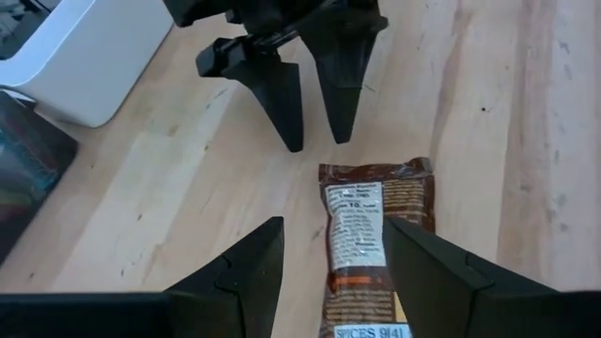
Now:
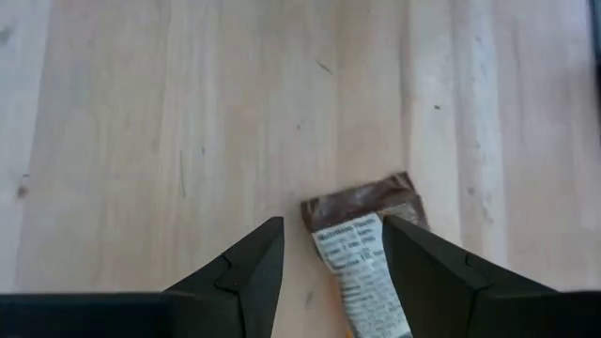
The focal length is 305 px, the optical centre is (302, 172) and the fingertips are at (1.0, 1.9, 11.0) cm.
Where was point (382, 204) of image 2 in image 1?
[388, 176]
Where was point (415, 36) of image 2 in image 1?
[467, 55]
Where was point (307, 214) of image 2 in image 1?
[323, 172]
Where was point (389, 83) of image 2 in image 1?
[427, 92]
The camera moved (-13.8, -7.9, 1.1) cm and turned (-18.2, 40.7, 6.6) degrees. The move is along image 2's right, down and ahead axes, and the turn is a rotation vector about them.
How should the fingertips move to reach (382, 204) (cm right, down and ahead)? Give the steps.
Same point in image 1: (388, 176)
Lens distortion: small
Corrected for the turn = (388, 176) rotated by (18.2, -40.7, -6.6) degrees = (150, 71)
Parallax in x = 150 - 382 = -232 px
Pixels from centre = 150 - 302 = -152 px
Depth = (focal length * move right - pixels from centre * move ahead) / parallax = (305 * (-13.8) - (-152) * 1.1) / (-232) = (-4209 - (-167.2)) / (-232) = -4041.8 / (-232) = 17.4 cm
Right of the camera = (x - centre x) * depth / focal length = (382 - 302) * 17.4 / 305 = 4.6 cm
Down from the camera = (y - centre y) * depth / focal length = (204 - 172) * 17.4 / 305 = 1.8 cm
From the fingertips = (right, down, depth) - fingertips = (4.6, 1.8, 17.4) - (1.0, 1.9, 11.0) = (3.6, -0.1, 6.4) cm
Is that point where the fingertips would close? no
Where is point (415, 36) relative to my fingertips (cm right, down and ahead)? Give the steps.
Same point in image 1: (467, 55)
Lens distortion: small
Corrected for the turn = (467, 55) rotated by (18.2, -40.7, -6.6) degrees = (220, -67)
Parallax in x = 220 - 415 = -195 px
Pixels from centre = 220 - 302 = -82 px
Depth = (focal length * move right - pixels from centre * move ahead) / parallax = (305 * (-13.8) - (-82) * 1.1) / (-195) = (-4209 - (-90.2)) / (-195) = -4118.8 / (-195) = 21.1 cm
Right of the camera = (x - centre x) * depth / focal length = (415 - 302) * 21.1 / 305 = 7.8 cm
Down from the camera = (y - centre y) * depth / focal length = (36 - 172) * 21.1 / 305 = -9.4 cm
From the fingertips = (right, down, depth) - fingertips = (7.8, -9.4, 21.1) - (1.0, 1.9, 11.0) = (6.8, -11.3, 10.1) cm
Is that point where the fingertips would close? no
